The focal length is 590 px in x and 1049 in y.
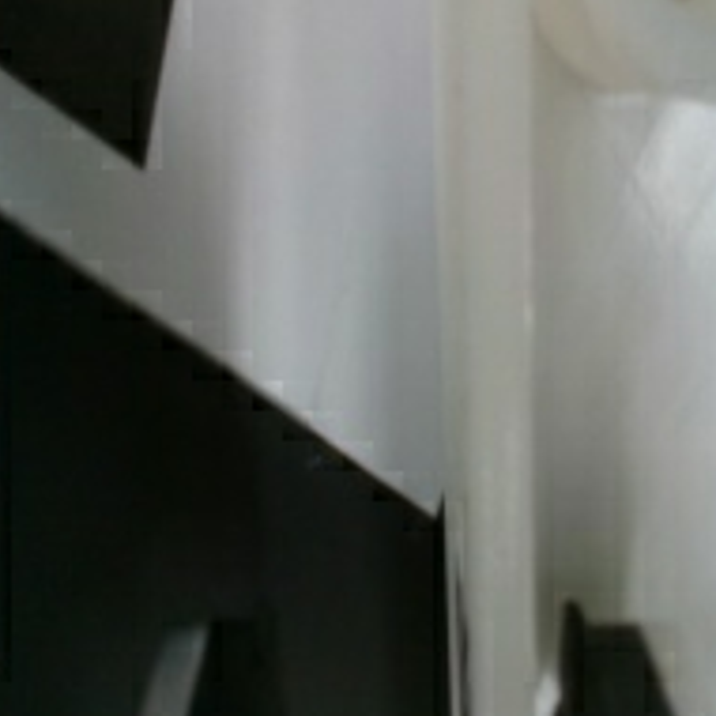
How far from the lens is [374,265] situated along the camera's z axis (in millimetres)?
89

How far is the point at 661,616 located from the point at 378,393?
4.8cm

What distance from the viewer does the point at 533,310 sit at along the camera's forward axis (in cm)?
7.7

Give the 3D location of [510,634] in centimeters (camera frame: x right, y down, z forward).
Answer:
(2.1, 2.2, 8.2)

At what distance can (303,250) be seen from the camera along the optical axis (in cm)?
8.9

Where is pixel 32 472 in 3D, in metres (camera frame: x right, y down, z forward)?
(-0.051, 0.010, 0.096)

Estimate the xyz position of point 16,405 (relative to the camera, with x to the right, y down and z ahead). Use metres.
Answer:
(-0.052, 0.004, 0.094)

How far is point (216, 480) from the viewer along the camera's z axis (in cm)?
9.5

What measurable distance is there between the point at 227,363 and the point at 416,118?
3.5 cm

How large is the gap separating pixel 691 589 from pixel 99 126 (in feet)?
0.326

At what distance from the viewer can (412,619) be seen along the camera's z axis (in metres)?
0.097

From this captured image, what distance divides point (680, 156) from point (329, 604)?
66mm

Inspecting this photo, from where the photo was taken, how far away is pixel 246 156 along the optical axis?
0.285 feet

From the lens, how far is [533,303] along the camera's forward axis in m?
0.077

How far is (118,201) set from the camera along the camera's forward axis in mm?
89

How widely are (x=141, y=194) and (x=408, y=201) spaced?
3.9 cm

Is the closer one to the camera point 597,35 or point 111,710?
point 597,35

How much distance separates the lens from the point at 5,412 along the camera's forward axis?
9.4 cm

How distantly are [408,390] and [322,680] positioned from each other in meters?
0.032
